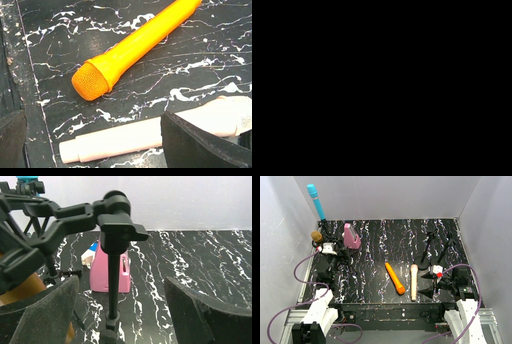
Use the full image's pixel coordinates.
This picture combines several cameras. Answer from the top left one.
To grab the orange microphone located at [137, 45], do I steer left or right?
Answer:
Right.
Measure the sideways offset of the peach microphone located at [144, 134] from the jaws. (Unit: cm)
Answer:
Right by 5.8 centimetres.
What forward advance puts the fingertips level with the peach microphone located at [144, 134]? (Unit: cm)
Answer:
Approximately 5.5 centimetres.
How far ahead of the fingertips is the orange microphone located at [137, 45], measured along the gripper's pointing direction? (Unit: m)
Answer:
Approximately 0.166 metres.
